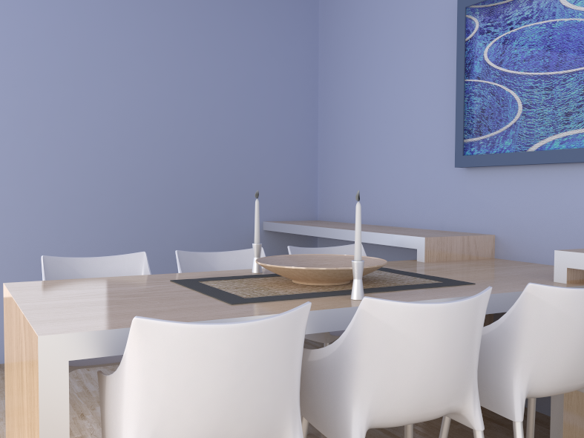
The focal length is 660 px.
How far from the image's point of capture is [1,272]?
3992 millimetres

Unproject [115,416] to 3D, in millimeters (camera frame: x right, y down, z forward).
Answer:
(-413, 461, 1535)

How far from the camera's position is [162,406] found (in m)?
1.45

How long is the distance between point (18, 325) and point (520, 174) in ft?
7.89

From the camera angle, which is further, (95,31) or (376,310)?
(95,31)

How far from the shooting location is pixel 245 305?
1973 millimetres

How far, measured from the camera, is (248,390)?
4.94 feet

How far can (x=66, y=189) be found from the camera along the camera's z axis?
4.15m

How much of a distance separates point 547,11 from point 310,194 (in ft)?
7.70

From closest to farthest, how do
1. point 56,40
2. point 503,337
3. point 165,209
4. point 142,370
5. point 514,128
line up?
point 142,370
point 503,337
point 514,128
point 56,40
point 165,209

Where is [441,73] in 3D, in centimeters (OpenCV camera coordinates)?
(85, -83, 376)

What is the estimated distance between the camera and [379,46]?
169 inches

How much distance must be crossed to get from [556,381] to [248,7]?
138 inches

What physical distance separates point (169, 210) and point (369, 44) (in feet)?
5.71

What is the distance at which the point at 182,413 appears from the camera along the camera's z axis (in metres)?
1.46

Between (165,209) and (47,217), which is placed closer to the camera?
(47,217)

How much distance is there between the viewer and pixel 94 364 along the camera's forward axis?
2496 millimetres

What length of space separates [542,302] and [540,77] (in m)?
1.47

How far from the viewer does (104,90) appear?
167 inches

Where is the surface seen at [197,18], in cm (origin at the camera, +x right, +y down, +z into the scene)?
(-65, -137, 451)

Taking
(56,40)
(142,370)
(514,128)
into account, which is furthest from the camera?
(56,40)

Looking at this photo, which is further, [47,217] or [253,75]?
[253,75]

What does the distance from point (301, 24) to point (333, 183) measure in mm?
1214
